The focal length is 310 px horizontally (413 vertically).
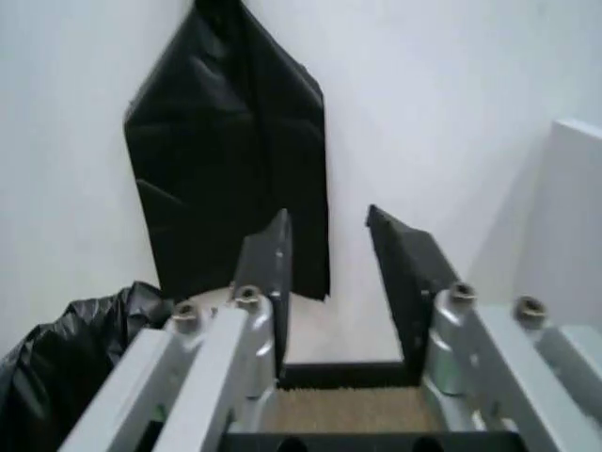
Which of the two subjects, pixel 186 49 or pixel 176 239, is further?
pixel 176 239

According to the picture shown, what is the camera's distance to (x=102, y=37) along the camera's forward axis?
456mm

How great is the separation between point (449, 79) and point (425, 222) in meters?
0.178

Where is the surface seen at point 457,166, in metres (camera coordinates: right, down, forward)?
(0.266, -0.076, 0.502)

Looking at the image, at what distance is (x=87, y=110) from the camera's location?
19.37 inches

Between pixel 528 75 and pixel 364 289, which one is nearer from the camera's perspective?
pixel 528 75

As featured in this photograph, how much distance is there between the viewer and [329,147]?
0.501m

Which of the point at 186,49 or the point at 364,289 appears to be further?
the point at 364,289

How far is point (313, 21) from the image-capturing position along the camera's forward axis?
1.445 feet

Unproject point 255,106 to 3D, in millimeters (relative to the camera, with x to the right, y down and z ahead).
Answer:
(-60, -132, 448)

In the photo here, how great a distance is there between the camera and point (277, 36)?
1.472 ft

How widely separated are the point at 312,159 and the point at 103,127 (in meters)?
0.346

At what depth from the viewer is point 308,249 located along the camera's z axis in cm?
50.4

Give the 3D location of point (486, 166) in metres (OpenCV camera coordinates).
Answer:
(0.314, -0.076, 0.500)

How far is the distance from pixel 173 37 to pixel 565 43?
56.5cm

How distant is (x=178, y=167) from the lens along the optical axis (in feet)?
1.556

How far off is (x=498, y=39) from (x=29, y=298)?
0.910 metres

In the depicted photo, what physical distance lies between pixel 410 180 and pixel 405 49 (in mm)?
154

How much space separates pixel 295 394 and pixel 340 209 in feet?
1.071

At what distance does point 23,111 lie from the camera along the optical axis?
496 millimetres

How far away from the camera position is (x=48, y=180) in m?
0.534
